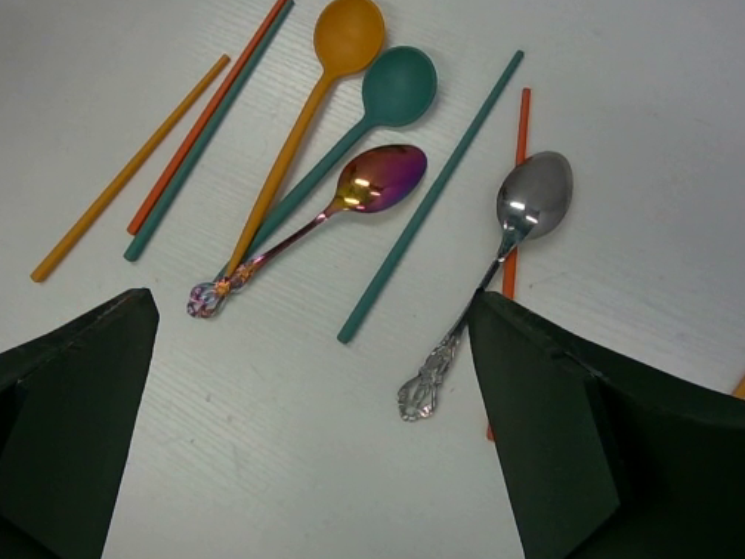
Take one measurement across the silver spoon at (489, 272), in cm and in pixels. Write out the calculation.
True span ≈ 16.4 cm
Edges: (402, 418), (561, 153)
Span in pixels = √((561 − 402)² + (418 − 153)²) = 309 px
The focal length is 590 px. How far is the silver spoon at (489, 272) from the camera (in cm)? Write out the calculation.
Distance = focal length × true span ÷ span in pixels = 590 × 16.4 ÷ 309 = 31.3 cm
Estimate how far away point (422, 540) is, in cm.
30.5
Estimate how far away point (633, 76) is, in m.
0.305
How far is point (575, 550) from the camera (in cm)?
8.7
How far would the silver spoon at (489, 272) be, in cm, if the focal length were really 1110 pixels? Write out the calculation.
Distance = focal length × true span ÷ span in pixels = 1110 × 16.4 ÷ 309 = 58.9 cm
